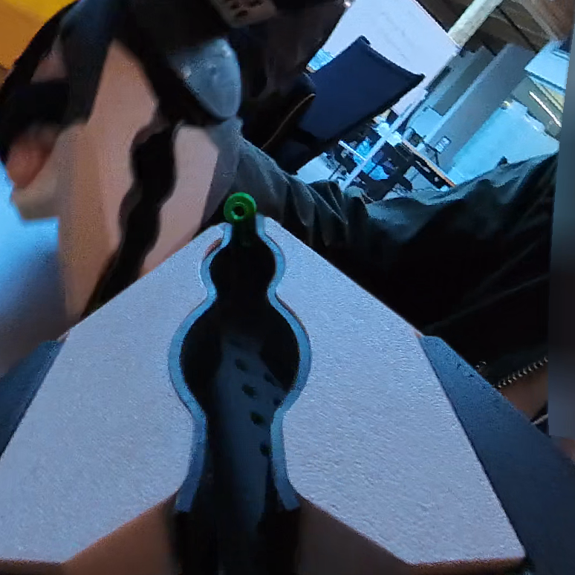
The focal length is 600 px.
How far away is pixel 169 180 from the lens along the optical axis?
0.742 feet

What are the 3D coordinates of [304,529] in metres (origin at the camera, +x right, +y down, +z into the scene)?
(0.002, 0.028, 0.071)

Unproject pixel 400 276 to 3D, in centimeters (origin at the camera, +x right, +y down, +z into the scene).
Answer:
(8.6, -0.9, 46.1)

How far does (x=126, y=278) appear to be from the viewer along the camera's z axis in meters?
0.197

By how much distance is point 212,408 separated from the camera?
0.315m

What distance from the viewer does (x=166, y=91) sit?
24.1cm

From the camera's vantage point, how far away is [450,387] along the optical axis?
0.289 feet

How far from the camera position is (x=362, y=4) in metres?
3.734

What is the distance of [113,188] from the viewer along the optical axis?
196 mm

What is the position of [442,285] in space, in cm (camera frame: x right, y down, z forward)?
(11.5, -0.2, 45.5)

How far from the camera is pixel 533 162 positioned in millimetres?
470

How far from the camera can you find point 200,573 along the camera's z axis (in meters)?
0.244
